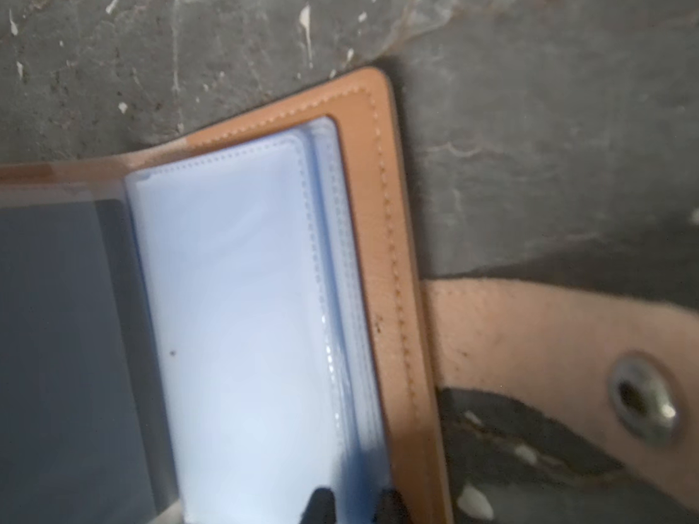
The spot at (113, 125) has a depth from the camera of 13.0 cm.
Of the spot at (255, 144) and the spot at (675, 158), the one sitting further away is the spot at (255, 144).
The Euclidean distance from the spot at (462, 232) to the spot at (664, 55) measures 4.1 cm.
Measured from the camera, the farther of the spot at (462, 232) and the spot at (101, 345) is the spot at (101, 345).
